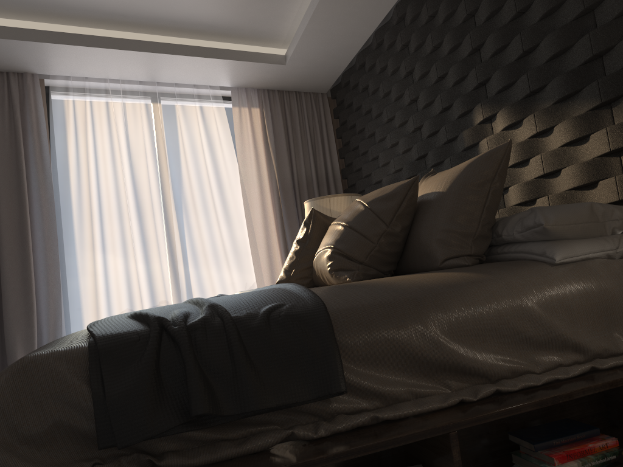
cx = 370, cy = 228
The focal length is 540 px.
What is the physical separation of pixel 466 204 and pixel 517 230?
0.22 meters

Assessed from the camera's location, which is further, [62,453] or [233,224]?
[233,224]

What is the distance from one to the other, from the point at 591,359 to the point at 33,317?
3644mm

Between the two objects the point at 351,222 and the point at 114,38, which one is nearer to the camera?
the point at 351,222

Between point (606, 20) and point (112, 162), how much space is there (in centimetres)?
368

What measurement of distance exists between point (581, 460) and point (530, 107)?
5.52 feet

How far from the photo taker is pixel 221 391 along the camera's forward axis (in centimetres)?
124

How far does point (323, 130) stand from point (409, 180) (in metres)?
3.22

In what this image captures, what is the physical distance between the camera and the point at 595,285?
1.73 meters

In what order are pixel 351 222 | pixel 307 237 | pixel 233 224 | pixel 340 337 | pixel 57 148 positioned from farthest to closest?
1. pixel 233 224
2. pixel 57 148
3. pixel 307 237
4. pixel 351 222
5. pixel 340 337

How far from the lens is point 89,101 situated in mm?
4285

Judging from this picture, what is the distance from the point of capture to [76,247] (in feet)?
13.3

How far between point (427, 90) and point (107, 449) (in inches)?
111

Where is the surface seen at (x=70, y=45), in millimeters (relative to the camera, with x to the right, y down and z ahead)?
(-2074, -1268, 3708)

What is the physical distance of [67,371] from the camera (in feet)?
3.85

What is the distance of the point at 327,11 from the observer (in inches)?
147

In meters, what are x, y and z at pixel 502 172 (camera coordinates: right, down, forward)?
(0.52, -0.22, 2.12)

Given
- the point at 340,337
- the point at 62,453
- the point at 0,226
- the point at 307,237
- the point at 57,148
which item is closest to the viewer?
the point at 62,453

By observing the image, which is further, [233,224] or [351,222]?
[233,224]

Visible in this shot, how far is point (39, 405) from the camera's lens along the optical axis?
44.6 inches

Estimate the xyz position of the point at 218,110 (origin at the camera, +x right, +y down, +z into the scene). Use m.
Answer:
(-1.37, -1.06, 4.80)

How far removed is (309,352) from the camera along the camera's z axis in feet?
4.38

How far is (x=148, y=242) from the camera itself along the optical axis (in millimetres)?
4277
